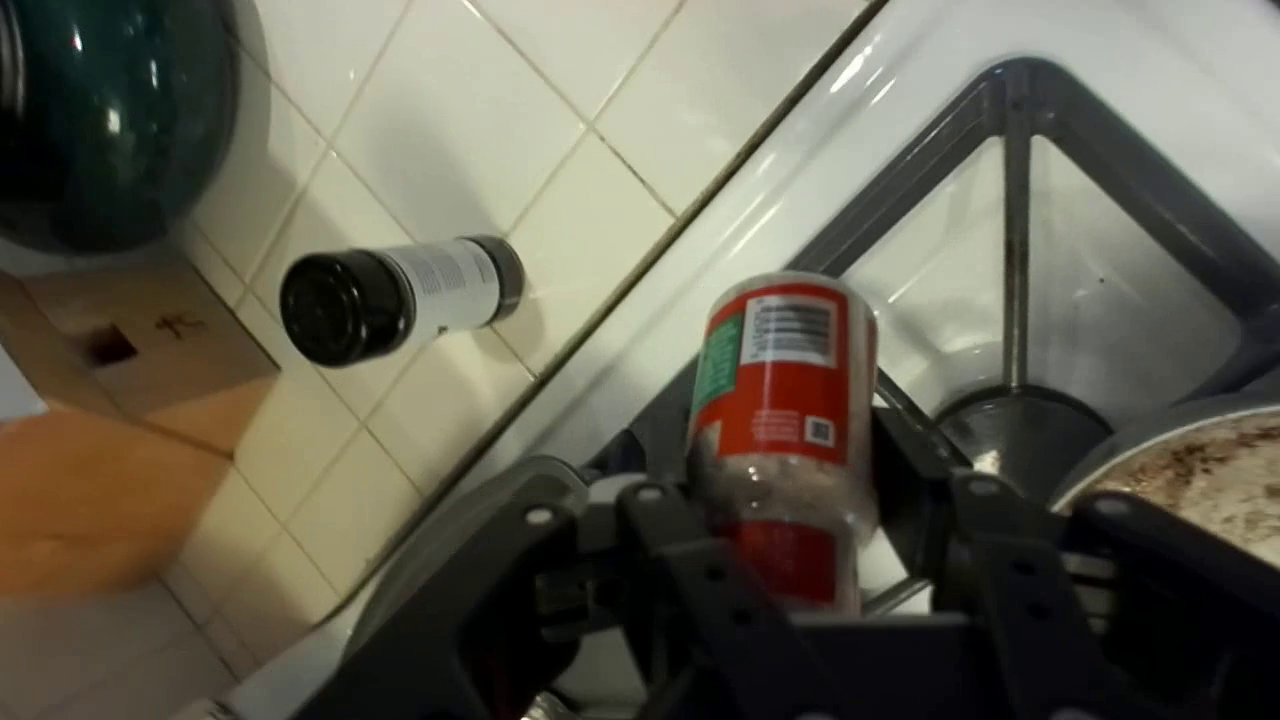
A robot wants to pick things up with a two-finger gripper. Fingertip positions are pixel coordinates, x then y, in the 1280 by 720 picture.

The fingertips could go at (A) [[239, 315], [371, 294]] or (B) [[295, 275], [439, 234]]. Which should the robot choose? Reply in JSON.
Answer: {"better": "B", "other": "finger_hits_object"}

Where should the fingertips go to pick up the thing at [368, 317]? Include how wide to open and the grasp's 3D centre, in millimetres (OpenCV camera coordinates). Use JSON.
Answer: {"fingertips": [[356, 222], [398, 376]], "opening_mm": 65, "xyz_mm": [-110, -26, 302]}

